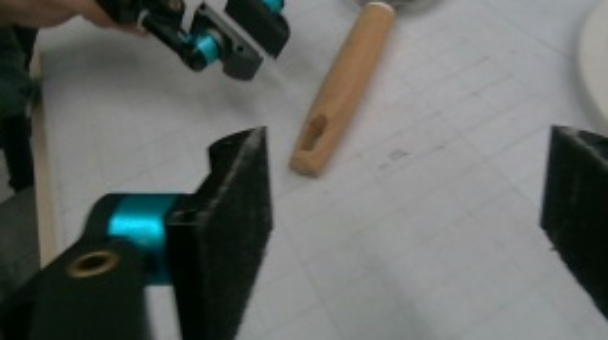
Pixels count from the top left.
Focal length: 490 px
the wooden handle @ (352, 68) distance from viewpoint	261 mm
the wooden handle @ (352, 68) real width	21 mm
